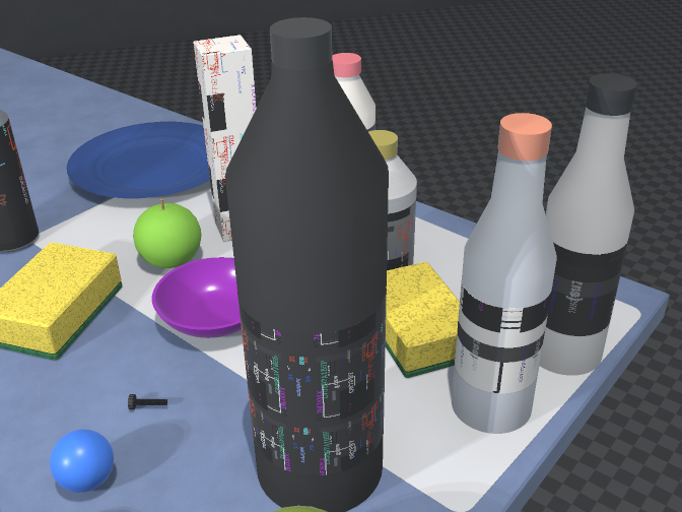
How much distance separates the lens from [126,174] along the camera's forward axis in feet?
3.008

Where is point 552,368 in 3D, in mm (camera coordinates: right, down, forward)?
(166, 88, 643)

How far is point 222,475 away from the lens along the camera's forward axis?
56.4 cm

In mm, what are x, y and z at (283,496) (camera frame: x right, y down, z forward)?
(-37, 157, 533)

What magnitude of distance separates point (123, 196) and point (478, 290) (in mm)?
461

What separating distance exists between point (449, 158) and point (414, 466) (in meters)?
2.064

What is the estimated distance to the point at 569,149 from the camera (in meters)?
2.599

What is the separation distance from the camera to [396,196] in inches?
26.94

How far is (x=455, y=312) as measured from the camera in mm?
654

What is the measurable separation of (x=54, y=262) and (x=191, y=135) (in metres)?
0.313

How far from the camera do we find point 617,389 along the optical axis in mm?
1706

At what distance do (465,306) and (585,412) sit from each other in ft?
0.500

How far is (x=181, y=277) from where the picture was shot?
0.721 meters

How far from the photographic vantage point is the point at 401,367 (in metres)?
0.645

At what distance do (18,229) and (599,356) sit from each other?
0.544m

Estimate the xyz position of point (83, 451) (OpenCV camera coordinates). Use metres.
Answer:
(-0.169, 0.128, 0.533)

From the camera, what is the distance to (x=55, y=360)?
665 mm
